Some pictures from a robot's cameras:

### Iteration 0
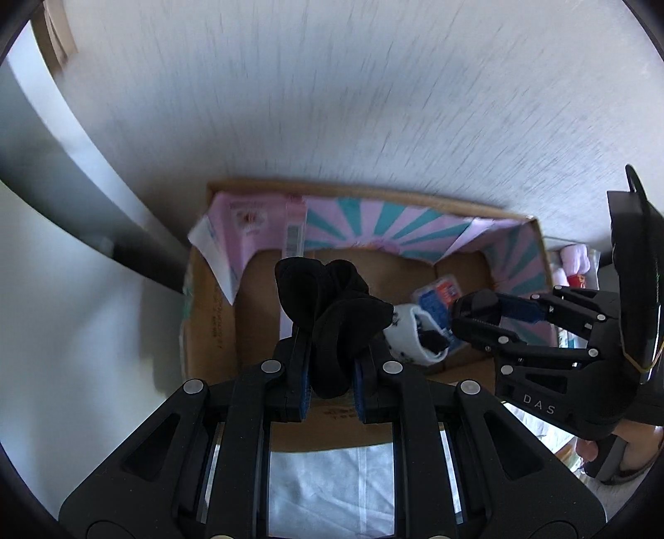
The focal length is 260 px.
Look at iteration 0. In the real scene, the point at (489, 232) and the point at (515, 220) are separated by 0.035 meters, point to point.

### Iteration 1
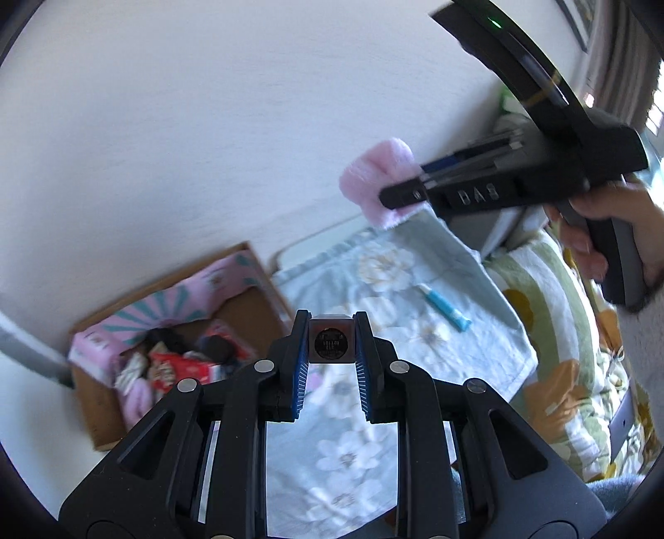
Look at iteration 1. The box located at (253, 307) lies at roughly 0.389 meters from the camera.
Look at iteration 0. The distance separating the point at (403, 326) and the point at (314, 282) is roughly 0.151 meters.
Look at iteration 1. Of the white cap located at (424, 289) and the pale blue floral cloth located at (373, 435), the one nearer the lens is the pale blue floral cloth.
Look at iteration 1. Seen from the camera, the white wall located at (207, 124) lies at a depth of 0.211 meters.
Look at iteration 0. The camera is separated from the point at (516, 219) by 0.221 meters.
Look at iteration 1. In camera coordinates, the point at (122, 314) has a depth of 0.271 meters.
